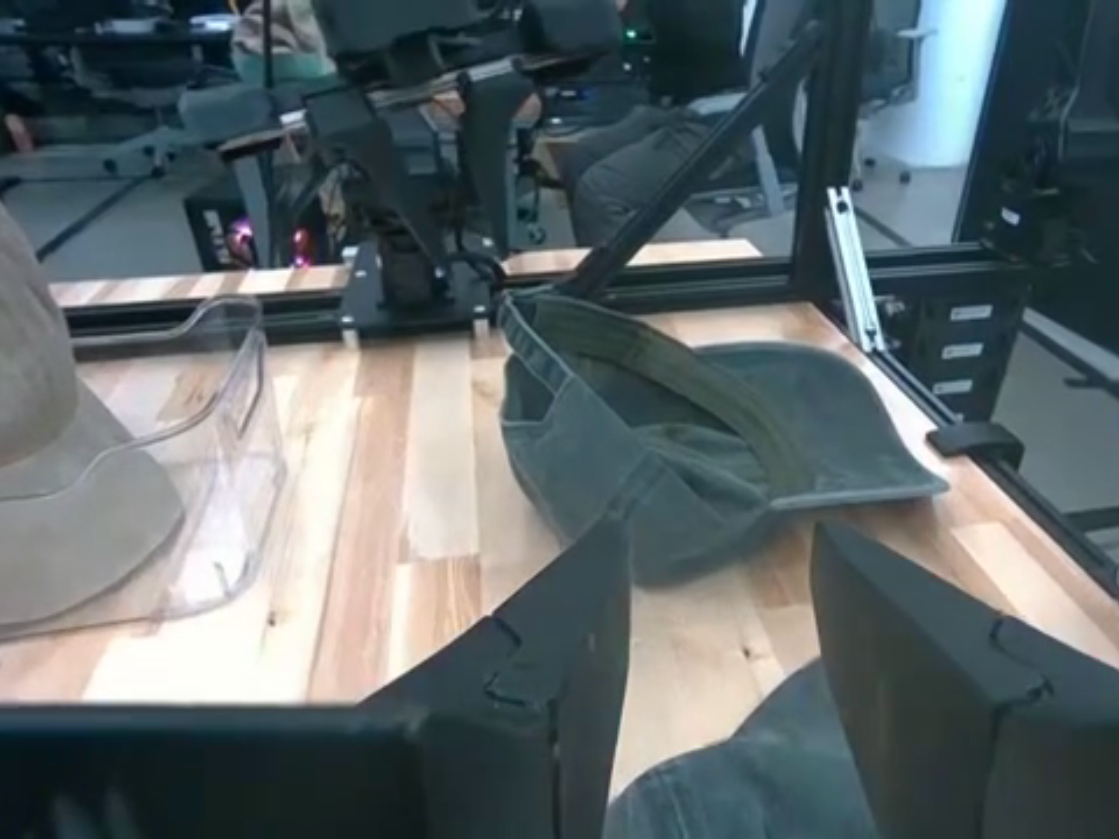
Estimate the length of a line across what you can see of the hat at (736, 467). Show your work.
True span ≈ 21.4 cm
Opposite edges: (502, 418), (894, 500)
Apparent span = √((894 - 502)² + (500 - 418)²) = 400 px
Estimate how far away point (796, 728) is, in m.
0.309
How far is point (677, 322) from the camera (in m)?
0.679
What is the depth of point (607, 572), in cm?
8.6
